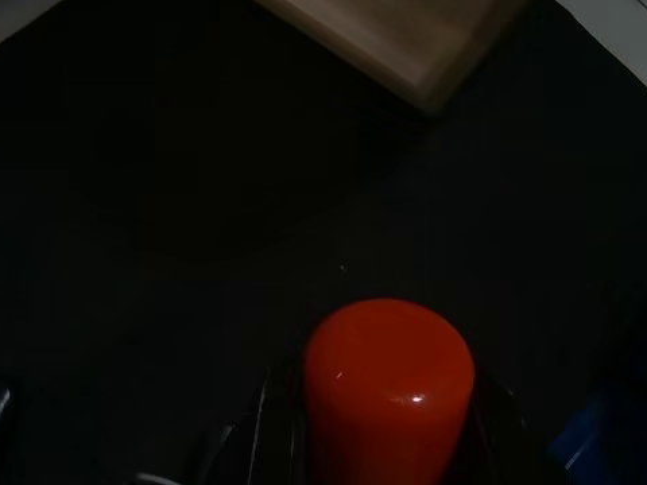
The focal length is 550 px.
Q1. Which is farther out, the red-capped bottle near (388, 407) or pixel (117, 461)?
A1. pixel (117, 461)

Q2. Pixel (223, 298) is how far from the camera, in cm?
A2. 60.3

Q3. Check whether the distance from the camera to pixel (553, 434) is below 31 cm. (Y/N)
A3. N.

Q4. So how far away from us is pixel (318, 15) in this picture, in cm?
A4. 52.4

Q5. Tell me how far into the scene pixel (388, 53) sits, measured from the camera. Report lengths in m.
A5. 0.513

